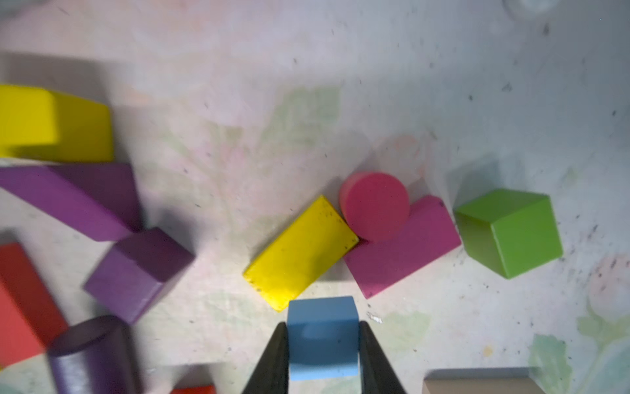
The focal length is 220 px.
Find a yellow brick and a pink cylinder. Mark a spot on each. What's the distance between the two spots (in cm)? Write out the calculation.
Yellow brick: at (299, 251), depth ≈ 11.8 cm
Pink cylinder: at (374, 206), depth ≈ 10.1 cm
Difference across the image ≈ 4.2 cm
Depth difference = 11.8 − 10.1 = 1.7 cm
Straight-line distance = √(difference across the image² + depth difference²) = √(4.2² + 1.7²) = 4.5 cm
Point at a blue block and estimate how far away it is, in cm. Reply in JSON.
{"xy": [322, 355], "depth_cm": 8.6}
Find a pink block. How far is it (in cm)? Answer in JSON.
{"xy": [406, 248], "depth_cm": 11.8}
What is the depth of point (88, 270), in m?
0.13
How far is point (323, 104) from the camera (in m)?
0.12
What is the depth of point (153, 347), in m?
0.14
